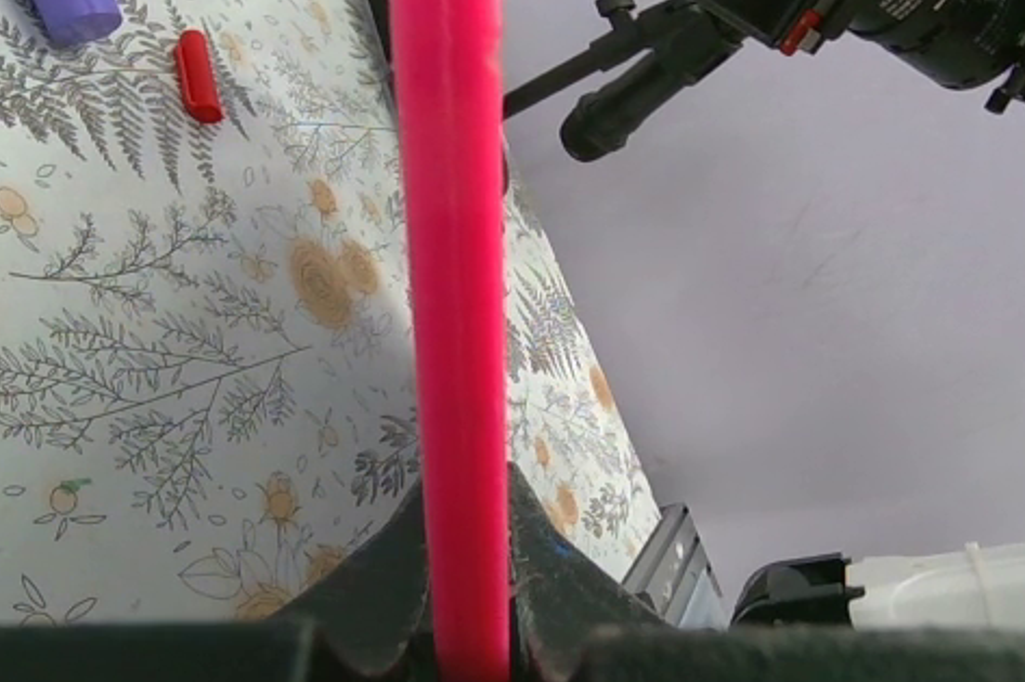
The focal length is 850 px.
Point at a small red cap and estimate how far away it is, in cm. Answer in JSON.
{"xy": [196, 76], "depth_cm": 35.2}
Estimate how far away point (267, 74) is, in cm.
41.8
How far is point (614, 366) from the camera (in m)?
0.776
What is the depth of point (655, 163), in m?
0.737
